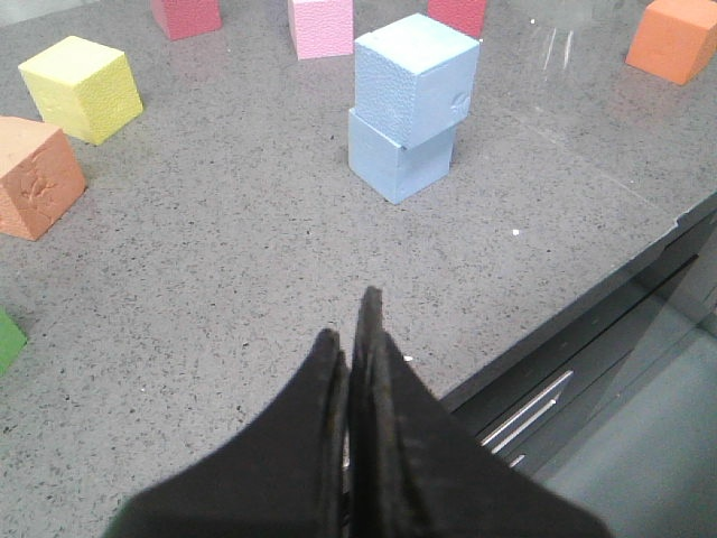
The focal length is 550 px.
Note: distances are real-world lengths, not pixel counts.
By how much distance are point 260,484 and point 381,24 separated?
63.6cm

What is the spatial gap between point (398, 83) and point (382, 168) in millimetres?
76

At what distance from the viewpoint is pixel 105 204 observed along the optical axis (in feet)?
1.415

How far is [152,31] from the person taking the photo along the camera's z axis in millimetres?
618

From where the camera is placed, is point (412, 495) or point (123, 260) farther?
point (123, 260)

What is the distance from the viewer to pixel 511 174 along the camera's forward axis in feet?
1.496

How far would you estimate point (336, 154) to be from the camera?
47.4cm

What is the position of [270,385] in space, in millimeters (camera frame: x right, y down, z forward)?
(-53, 84, 328)

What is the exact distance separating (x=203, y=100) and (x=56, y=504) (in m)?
0.366

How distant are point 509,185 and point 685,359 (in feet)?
3.742

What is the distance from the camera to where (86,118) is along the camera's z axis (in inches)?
18.13

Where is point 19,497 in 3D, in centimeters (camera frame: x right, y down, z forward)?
(-17.6, 13.1, 28.6)

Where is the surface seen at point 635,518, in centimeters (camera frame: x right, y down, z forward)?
(54.3, 53.8, 108.7)

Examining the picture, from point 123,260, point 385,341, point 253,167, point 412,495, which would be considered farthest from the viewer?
point 253,167

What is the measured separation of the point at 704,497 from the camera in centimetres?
111.4

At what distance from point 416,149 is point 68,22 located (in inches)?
18.69

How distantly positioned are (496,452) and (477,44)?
0.456 meters

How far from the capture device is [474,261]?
39.3 centimetres

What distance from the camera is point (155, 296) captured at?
1.222 feet

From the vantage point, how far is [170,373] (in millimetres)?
334

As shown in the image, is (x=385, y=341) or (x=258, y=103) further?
(x=258, y=103)

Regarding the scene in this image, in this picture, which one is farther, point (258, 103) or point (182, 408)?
point (258, 103)

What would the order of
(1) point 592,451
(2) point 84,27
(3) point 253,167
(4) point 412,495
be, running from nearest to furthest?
(4) point 412,495, (3) point 253,167, (2) point 84,27, (1) point 592,451
